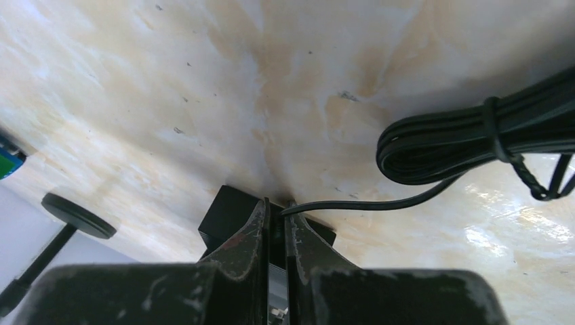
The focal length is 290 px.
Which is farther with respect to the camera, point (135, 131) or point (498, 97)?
point (135, 131)

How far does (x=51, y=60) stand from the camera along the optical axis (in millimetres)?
127

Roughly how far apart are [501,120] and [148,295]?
0.239 ft

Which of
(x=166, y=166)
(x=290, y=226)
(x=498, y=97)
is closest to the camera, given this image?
(x=498, y=97)

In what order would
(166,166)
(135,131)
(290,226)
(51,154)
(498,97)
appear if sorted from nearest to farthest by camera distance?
(498,97) < (290,226) < (135,131) < (166,166) < (51,154)

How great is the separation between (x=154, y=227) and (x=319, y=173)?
0.909 feet

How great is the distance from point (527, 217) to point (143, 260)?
2.483ft

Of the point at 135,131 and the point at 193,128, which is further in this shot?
the point at 135,131

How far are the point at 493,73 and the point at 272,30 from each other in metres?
0.052

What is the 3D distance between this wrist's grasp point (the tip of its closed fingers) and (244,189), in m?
0.022

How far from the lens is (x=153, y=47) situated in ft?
0.315

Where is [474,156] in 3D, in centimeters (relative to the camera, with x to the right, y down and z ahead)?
(4.6, -0.2, 7.1)

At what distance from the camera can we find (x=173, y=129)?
135 mm

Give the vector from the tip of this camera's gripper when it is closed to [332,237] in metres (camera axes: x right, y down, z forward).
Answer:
(0.028, 0.018, 0.007)

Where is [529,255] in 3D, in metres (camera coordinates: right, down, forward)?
(0.090, 0.034, 0.108)

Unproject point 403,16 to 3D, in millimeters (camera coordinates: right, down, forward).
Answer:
(24, -31, 60)

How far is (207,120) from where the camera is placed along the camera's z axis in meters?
0.118

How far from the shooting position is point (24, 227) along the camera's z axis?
65.4 cm

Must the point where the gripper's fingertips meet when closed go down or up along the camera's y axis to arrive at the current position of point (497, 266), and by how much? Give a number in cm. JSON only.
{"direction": "down", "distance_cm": 2.3}

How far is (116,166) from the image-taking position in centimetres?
20.9

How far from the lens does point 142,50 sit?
10.0 centimetres

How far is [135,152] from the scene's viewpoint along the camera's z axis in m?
0.174

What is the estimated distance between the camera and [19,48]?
0.424 feet

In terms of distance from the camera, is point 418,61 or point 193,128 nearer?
point 418,61

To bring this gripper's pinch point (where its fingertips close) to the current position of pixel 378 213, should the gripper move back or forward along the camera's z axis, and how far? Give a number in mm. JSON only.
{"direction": "back", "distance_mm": 23}

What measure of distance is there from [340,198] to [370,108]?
0.054m
